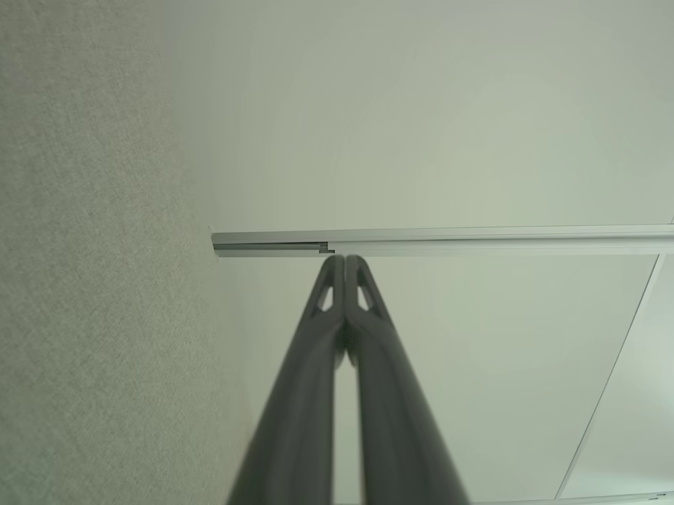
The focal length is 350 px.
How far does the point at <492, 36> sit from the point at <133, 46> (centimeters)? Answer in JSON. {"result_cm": 55.4}
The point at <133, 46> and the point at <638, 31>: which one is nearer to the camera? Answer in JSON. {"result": "point at <133, 46>"}
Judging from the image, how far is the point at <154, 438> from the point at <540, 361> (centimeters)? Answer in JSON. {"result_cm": 82.1}
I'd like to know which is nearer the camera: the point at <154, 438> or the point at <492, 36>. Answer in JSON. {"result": "point at <154, 438>"}
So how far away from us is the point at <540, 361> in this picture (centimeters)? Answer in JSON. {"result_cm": 79.2}
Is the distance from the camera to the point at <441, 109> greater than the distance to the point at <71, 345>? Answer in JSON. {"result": true}
